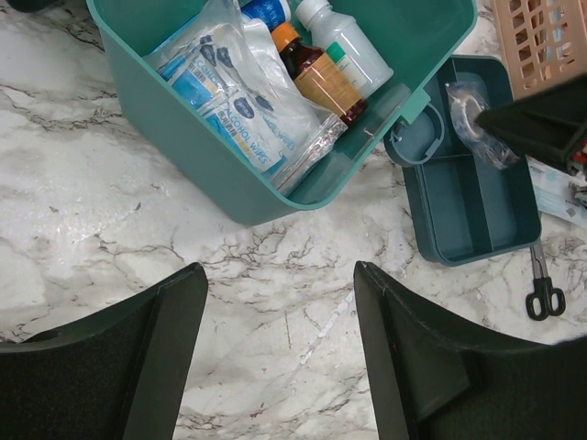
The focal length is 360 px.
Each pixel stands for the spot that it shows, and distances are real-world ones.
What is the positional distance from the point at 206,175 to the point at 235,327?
126mm

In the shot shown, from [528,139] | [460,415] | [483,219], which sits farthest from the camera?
[483,219]

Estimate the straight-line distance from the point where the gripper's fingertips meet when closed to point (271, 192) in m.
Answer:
0.048

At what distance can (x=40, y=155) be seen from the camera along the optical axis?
253 millimetres

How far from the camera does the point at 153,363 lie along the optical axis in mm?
93

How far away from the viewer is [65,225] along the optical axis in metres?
0.254

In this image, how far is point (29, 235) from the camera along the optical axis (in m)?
0.245

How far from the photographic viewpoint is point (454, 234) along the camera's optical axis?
0.381 m

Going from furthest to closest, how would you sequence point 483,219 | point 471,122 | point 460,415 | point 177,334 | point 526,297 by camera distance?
point 526,297
point 483,219
point 471,122
point 177,334
point 460,415

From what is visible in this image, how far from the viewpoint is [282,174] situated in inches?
9.59

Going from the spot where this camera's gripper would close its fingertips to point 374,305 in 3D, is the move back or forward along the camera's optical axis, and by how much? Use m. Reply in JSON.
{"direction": "back", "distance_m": 0.035}

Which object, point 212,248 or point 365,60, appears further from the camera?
point 365,60

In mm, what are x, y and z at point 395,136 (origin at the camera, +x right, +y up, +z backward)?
(63, 56, -228)

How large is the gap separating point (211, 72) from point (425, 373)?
0.200 m

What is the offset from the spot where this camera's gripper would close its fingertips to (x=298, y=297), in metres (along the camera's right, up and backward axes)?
(0.009, -0.044, -0.162)

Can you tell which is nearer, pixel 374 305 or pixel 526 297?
pixel 374 305

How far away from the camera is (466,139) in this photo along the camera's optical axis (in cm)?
31.4

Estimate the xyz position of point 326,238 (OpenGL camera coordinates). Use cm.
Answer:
(2.6, -1.3, -32.7)

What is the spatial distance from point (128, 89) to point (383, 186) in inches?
9.46

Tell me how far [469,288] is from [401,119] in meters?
0.242

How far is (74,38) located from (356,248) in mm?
286

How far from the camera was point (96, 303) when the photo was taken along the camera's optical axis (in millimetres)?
255

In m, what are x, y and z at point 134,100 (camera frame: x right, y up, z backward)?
(-0.099, 0.076, -0.216)

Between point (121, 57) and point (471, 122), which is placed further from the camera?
point (471, 122)

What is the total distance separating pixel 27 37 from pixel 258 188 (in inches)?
8.66

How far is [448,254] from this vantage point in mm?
374

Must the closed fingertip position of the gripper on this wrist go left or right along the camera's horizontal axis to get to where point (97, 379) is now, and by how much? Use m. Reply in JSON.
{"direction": "left", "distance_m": 0.030}
